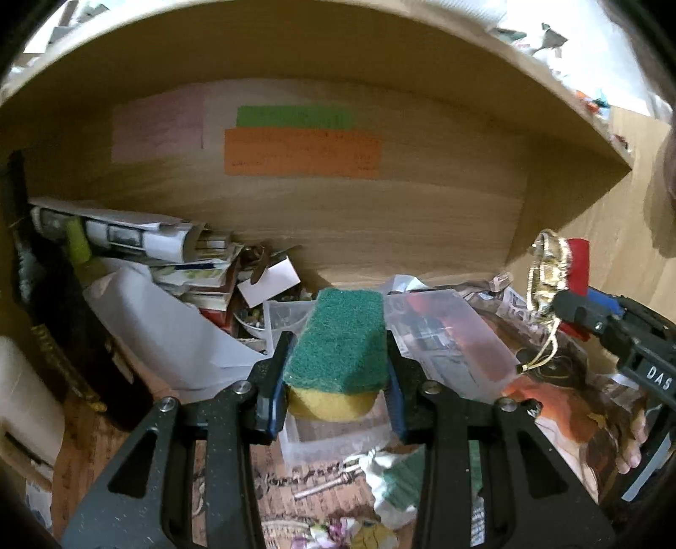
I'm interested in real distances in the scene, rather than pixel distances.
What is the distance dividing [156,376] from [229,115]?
310 millimetres

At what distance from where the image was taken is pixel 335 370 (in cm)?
8.7

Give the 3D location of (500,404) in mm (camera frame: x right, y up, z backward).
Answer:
(52, -42, -64)

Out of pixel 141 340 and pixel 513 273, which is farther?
pixel 513 273

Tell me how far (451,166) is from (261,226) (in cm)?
29.8

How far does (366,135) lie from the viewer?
1.007 feet

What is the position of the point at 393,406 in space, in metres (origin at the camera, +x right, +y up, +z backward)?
(0.019, -0.045, -0.080)

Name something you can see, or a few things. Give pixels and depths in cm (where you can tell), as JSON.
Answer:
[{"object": "green-and-yellow sponge", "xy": [338, 338], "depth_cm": 10.2}, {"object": "clear plastic box", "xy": [292, 315]}, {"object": "red pouch", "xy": [576, 262]}]

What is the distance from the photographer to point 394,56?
154 mm

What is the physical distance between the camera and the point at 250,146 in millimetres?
285

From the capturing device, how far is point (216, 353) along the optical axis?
0.884 ft

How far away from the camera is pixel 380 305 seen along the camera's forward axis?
0.12 metres

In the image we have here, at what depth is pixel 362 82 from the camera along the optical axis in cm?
26.1

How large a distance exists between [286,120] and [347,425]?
1.166ft

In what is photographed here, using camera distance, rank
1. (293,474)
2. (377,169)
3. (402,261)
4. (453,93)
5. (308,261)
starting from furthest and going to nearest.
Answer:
1. (402,261)
2. (308,261)
3. (377,169)
4. (453,93)
5. (293,474)

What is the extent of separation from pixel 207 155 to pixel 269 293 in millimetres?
196

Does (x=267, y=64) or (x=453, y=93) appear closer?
(x=267, y=64)

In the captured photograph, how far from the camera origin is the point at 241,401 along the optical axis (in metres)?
0.07
